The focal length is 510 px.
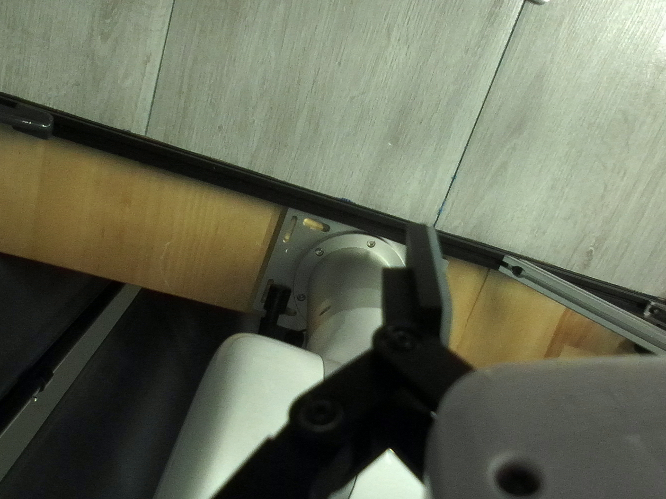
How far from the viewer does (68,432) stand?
0.660 meters

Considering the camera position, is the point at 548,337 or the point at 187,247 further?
the point at 548,337

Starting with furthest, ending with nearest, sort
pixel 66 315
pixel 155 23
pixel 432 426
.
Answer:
pixel 66 315, pixel 155 23, pixel 432 426

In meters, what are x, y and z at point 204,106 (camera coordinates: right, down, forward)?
(-0.120, -0.135, 0.491)

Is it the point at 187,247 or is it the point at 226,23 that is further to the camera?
the point at 187,247

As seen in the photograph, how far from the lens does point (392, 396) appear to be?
10.1 centimetres

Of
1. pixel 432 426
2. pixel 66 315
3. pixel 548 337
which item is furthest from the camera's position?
pixel 66 315

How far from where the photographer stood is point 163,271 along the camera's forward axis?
21.37 inches

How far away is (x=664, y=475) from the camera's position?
6.2 centimetres

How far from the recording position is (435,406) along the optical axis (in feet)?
0.281

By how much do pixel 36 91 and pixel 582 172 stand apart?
53.6 centimetres

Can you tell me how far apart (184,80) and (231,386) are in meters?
0.319

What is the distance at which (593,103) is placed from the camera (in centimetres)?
49.9

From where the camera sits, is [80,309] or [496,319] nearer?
[496,319]

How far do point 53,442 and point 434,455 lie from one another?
0.698 meters

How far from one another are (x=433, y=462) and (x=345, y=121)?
454 millimetres

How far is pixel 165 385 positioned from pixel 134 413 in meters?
0.057

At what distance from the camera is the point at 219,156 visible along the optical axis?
505mm

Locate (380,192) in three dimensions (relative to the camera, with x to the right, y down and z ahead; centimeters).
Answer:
(4.9, -5.8, 52.2)

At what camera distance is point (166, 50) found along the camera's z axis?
47.5cm

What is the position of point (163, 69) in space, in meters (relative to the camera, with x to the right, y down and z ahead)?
(-0.154, -0.165, 0.479)

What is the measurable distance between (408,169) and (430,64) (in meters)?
0.103

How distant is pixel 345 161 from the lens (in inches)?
20.11
